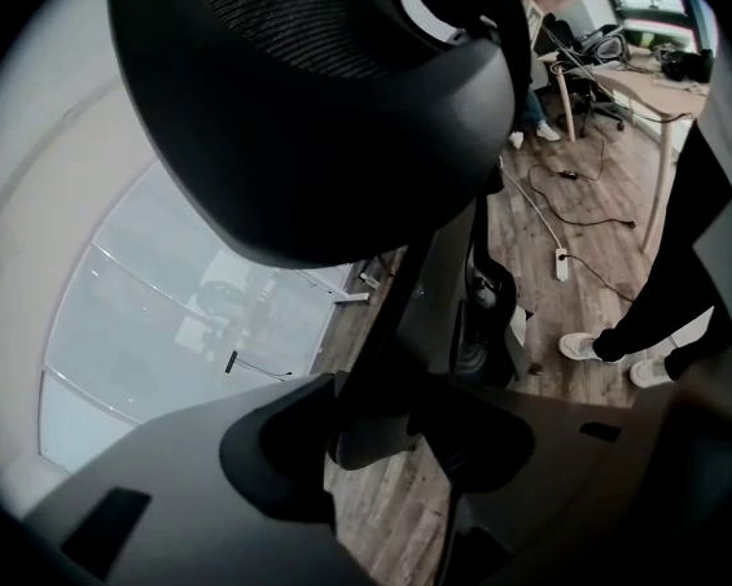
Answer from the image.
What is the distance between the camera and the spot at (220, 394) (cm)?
140.7 cm

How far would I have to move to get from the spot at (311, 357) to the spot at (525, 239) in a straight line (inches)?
83.9 in

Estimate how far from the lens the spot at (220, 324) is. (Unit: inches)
58.3 in

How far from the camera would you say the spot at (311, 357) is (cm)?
198.9 cm

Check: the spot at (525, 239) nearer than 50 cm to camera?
no

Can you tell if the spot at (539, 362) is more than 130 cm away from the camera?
no

